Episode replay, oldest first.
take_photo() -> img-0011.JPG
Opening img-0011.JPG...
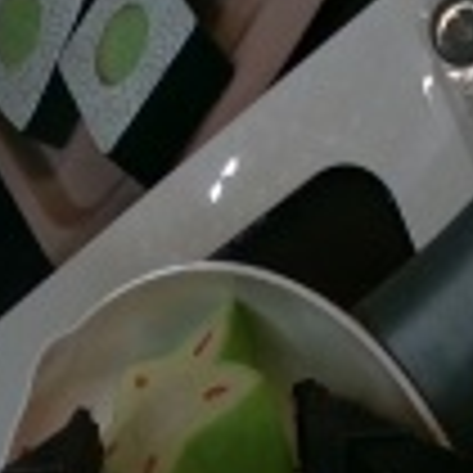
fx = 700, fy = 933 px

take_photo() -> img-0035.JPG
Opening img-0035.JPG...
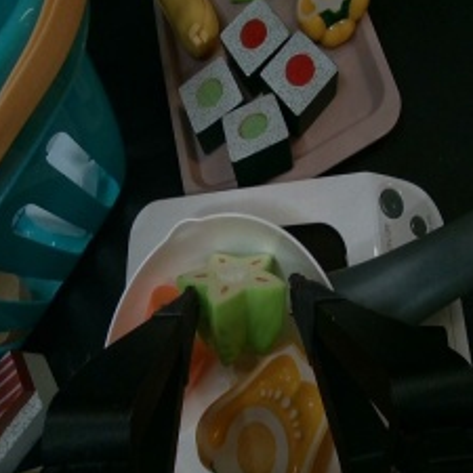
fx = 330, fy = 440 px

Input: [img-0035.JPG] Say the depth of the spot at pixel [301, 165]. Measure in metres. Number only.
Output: 0.207
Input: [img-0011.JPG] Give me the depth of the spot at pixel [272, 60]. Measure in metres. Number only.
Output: 0.192
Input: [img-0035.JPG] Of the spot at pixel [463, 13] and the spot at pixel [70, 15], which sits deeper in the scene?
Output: spot at pixel [463, 13]
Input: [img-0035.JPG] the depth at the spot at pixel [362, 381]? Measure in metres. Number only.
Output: 0.085
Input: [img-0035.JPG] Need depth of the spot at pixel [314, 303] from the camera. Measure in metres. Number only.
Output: 0.118
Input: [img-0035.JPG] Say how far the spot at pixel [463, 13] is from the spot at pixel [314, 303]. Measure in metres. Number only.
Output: 0.201
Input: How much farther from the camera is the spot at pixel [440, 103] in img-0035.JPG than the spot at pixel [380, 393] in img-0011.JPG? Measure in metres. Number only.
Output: 0.075
